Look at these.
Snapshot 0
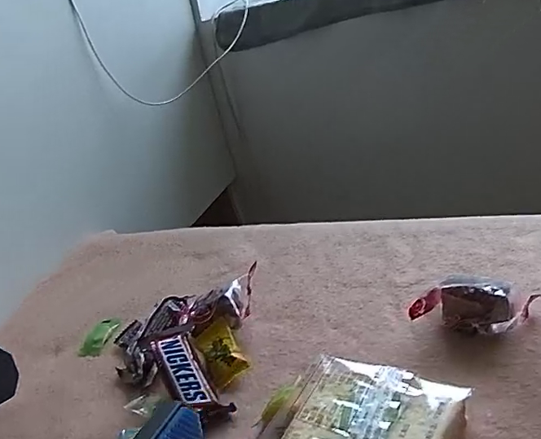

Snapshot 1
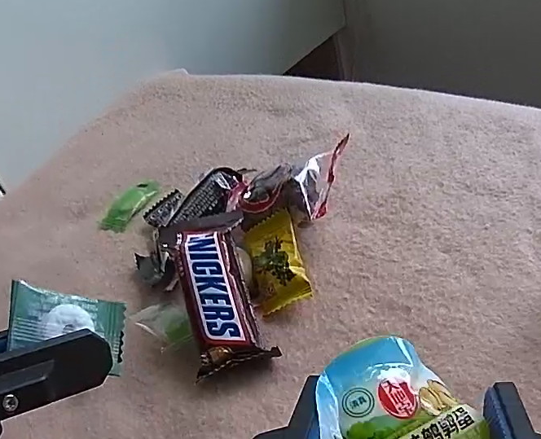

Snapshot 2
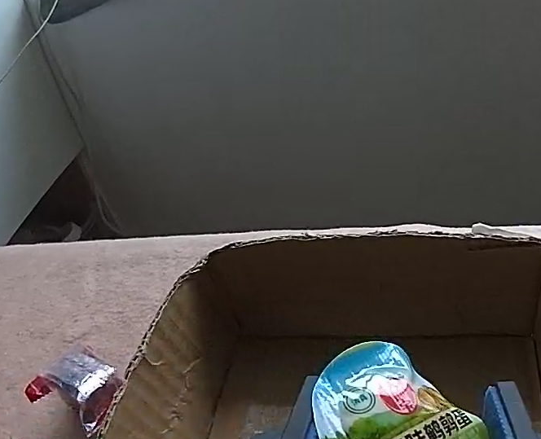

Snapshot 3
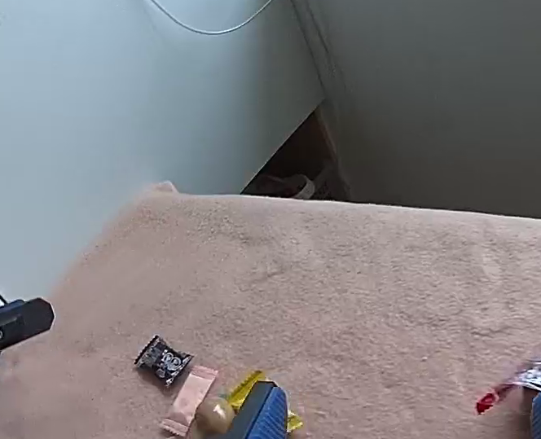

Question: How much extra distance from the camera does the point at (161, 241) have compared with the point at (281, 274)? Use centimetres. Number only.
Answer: 10.9

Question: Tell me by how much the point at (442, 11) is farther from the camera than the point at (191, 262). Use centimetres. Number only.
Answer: 22.3

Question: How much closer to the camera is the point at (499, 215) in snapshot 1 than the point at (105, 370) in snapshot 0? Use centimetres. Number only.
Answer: 13.9

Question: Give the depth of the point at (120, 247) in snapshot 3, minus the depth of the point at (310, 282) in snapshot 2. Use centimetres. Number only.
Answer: 25.9

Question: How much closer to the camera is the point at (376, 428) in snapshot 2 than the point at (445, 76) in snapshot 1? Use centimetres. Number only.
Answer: 67.0

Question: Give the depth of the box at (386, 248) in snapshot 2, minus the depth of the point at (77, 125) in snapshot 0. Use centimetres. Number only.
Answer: -42.7

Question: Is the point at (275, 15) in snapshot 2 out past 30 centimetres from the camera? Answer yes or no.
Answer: Yes.

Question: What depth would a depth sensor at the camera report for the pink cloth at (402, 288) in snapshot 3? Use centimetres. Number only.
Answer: 30.3

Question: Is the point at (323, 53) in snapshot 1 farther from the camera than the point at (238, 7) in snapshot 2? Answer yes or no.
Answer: Yes.

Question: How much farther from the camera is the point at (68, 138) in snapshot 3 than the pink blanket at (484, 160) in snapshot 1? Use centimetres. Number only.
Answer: 25.5

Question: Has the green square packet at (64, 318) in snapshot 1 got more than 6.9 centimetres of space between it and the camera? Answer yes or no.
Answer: Yes.

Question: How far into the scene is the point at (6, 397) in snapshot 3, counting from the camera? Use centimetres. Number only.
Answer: 39.4

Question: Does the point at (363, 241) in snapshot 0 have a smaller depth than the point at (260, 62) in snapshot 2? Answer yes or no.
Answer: Yes.

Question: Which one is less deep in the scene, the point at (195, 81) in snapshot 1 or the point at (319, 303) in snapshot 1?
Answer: point at (319, 303) in snapshot 1

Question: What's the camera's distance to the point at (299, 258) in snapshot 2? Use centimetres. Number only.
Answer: 22.8

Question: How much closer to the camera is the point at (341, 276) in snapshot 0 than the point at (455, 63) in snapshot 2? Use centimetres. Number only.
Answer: 24.7

